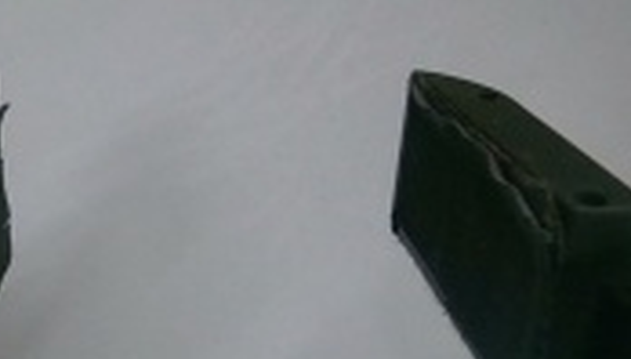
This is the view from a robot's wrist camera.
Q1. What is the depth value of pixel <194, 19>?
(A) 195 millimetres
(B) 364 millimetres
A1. (A)

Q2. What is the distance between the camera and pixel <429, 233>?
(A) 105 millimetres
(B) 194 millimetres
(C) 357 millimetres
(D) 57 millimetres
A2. (A)

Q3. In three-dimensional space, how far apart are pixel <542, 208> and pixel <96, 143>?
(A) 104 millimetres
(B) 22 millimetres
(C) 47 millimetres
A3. (A)

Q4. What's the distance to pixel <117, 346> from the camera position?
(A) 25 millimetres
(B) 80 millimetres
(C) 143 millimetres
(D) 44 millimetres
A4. (C)

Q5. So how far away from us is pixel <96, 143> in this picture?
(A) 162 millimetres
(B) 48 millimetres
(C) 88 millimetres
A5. (A)

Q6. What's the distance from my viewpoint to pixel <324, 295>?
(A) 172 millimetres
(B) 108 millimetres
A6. (A)

